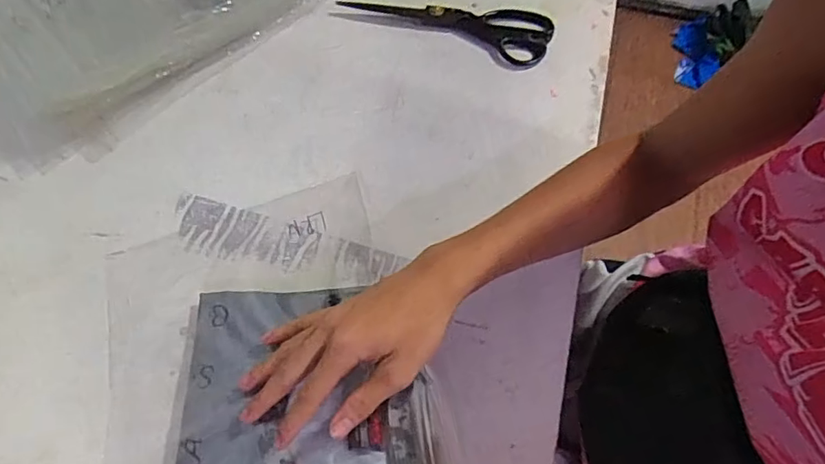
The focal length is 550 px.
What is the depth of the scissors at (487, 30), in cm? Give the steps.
Edges: (337, 0), (547, 52)
True span parallel to the image plane ≈ 24.9 cm
Apparent span = √((547 − 337)² + (52 − 0)²) = 216 px
Depth = focal length × true span ÷ apparent span = 550 × 24.9 ÷ 216 = 63.4 cm
